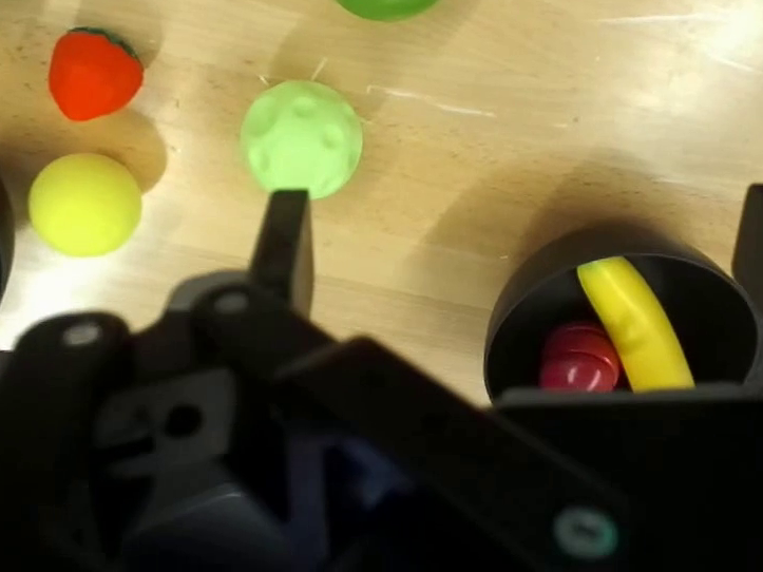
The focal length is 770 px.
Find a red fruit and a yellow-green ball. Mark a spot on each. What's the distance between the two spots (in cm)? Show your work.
Red fruit: pixel (97, 67), depth ≈ 39.4 cm
Yellow-green ball: pixel (83, 190), depth ≈ 42.3 cm
Gap in the image plane ≈ 6.5 cm
Depth gap = 42.3 - 39.4 = 2.9 cm
Distance = sqrt(gap in the image plane^2 + depth gap^2) = sqrt(6.5^2 + 2.9^2) = 7.1 cm
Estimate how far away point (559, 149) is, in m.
0.464
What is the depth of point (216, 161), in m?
0.465
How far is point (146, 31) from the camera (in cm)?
42.5
